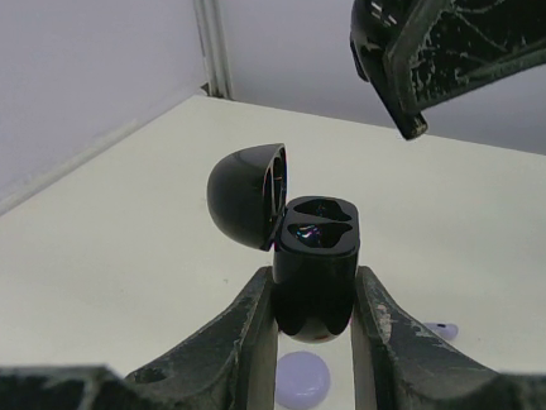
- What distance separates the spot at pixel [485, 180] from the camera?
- 621 mm.
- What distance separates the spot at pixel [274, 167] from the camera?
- 130 mm.
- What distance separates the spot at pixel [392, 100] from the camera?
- 97 mm.
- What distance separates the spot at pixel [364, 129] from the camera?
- 765 mm.
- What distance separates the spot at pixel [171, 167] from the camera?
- 724 mm.
